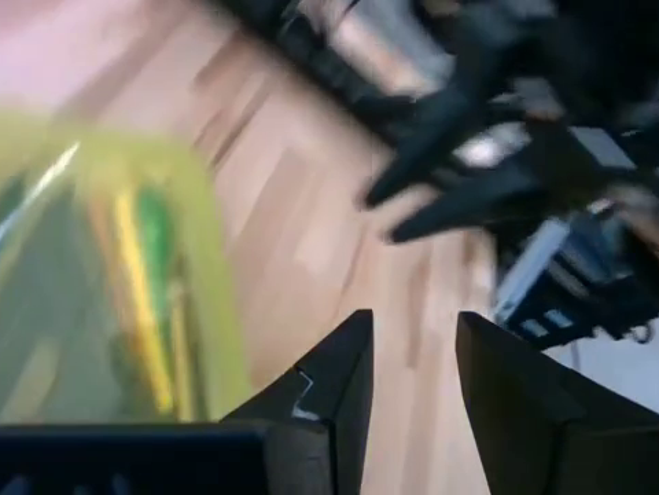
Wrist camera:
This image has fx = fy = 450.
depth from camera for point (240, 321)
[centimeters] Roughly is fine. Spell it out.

Twenty-eight centimetres

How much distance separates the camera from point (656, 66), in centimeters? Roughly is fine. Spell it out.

Fourteen centimetres

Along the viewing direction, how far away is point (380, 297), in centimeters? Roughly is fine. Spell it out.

Thirty-six centimetres

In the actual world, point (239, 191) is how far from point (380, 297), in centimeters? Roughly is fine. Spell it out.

Fourteen centimetres

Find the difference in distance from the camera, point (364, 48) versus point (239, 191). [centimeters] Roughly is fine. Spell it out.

Fifteen centimetres

